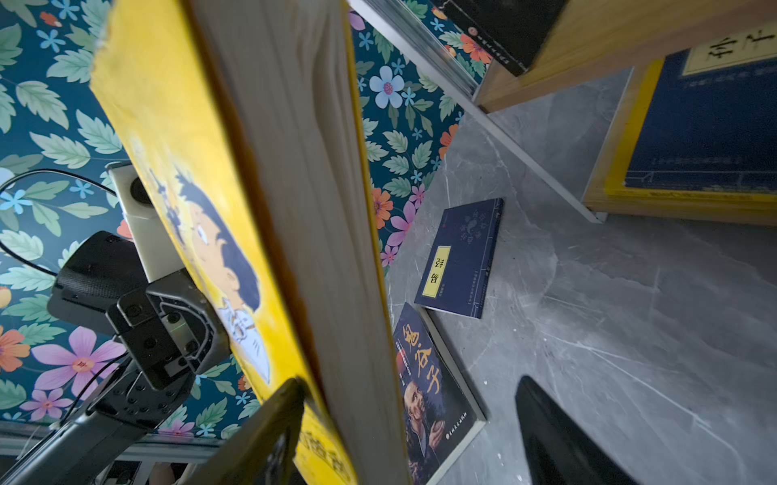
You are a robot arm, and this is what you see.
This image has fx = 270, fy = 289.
Camera depth of the navy book at [451, 290] relative to the yellow book at [217, 115]: farther.
In image terms, the vertical direction the yellow book at [217, 115] must move to reach the navy book at [451, 290] is down.
In distance from the camera, the portrait book at [443, 415] compared with the yellow book at [217, 115] is farther.
The side of the image the portrait book at [443, 415] must move toward to reach the yellow book at [217, 115] is the left.
With the yellow book at [217, 115] as the reference, the navy book at [451, 290] lies to the right in the picture.
In this shot, the vertical image direction of the portrait book at [443, 415] with respect to the navy book at [451, 290] is down.
